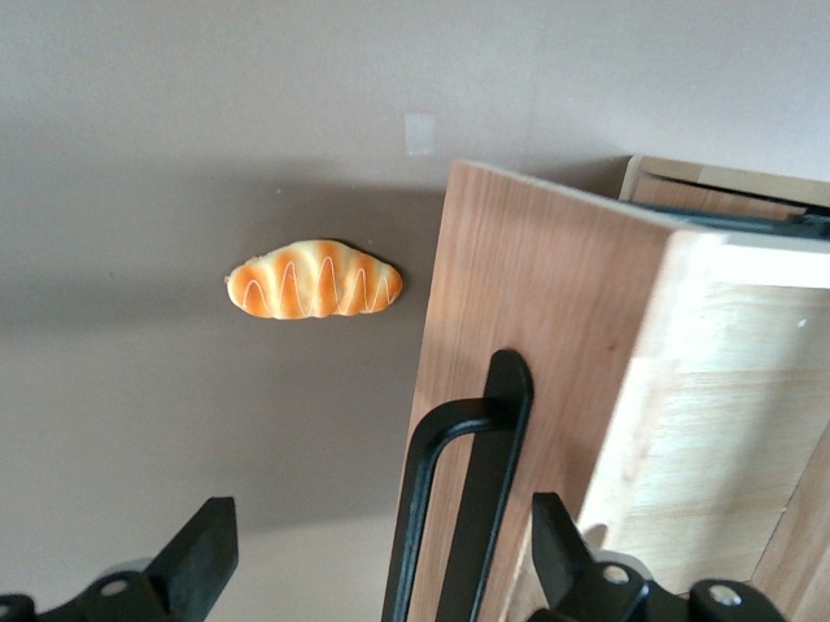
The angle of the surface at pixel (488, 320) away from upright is 0 deg.
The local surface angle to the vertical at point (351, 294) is 82 deg.
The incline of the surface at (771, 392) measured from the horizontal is 1 deg.
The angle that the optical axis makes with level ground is 63 deg.
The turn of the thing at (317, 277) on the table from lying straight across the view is 5 deg.
